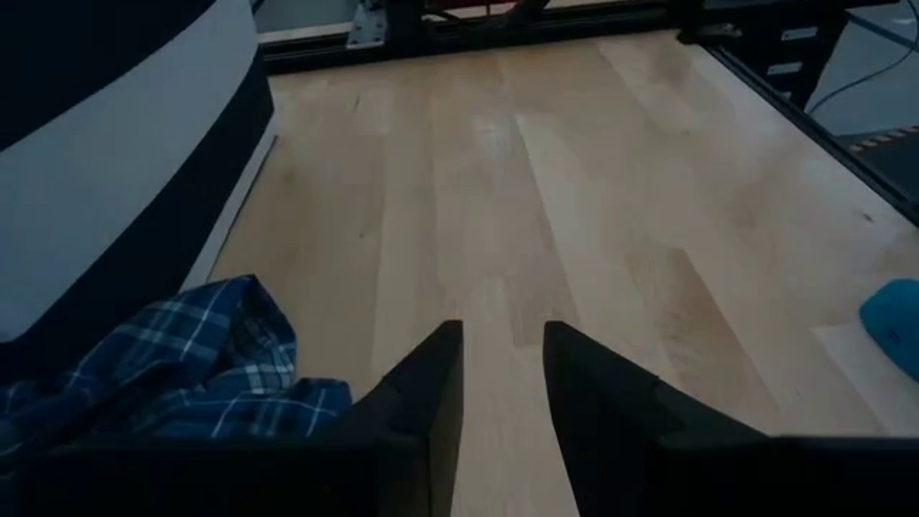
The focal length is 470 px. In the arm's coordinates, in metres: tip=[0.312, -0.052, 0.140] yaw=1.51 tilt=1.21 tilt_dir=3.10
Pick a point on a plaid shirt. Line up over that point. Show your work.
Plaid shirt: pixel (187, 375)
Where the gripper would land: below the image
Error right in the image ≈ -0.144 m
Error up in the image ≈ 0.058 m
Image right, in the arm's axes = (cos(yaw), sin(yaw)) = (cos(1.51), sin(1.51)) = (0.061, 0.998)
Image up, in the arm's axes = (-sin(yaw), cos(yaw)) = (-0.998, 0.061)
Move = error right × image right + error up × image up = -0.144 × (0.061, 0.998) + 0.058 × (-0.998, 0.061) = (-0.067, -0.140) m
New position = tip + move = (0.312, -0.052) + (-0.067, -0.140) = (0.245, -0.192) m
Length of the move = √((-0.067)² + (-0.140)²) = 0.155 m
Lined up already (within 0.02 m)? 0.155 ≥ 0.02, so no
